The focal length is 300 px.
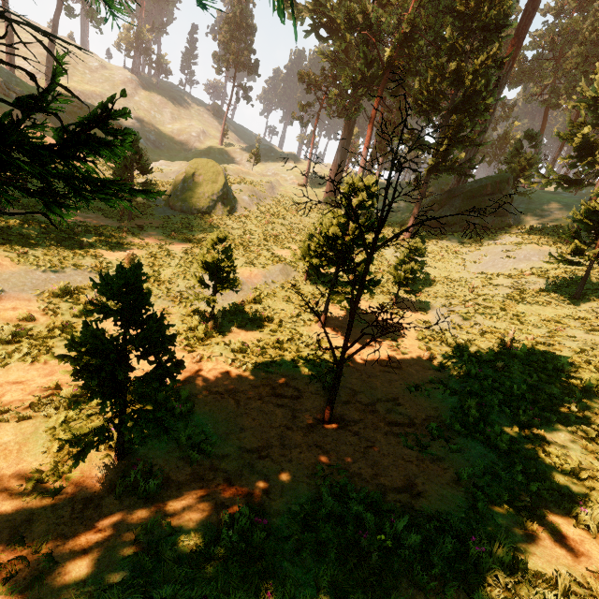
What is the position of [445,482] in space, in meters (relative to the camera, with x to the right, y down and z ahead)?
(2.96, 3.70, 6.05)

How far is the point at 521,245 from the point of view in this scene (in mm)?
22188

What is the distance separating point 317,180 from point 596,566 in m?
53.7

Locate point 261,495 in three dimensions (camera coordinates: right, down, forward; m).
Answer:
(-0.66, 3.44, 5.25)

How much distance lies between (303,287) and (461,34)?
26.4 m

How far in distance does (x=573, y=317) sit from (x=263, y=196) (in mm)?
28102

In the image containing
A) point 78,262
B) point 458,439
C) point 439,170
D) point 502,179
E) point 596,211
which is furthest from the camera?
point 502,179

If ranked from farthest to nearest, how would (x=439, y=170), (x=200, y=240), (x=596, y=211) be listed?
1. (x=439, y=170)
2. (x=200, y=240)
3. (x=596, y=211)

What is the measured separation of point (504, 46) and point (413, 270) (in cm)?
7458

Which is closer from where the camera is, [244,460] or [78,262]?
[244,460]

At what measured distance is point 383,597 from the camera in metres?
3.79

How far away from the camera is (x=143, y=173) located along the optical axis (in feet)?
73.5

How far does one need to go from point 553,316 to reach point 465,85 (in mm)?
19865

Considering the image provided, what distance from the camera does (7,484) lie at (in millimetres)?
4727

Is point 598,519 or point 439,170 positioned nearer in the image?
point 598,519

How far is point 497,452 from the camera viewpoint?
6.86 metres

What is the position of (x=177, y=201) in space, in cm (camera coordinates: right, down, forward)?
(-1058, -847, 2594)

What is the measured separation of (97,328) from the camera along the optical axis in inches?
195

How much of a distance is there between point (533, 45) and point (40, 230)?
7393cm

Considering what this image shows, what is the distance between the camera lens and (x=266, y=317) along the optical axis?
1280cm

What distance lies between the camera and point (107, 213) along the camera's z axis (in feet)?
75.4

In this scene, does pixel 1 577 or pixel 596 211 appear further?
pixel 596 211

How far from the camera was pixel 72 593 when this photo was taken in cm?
347
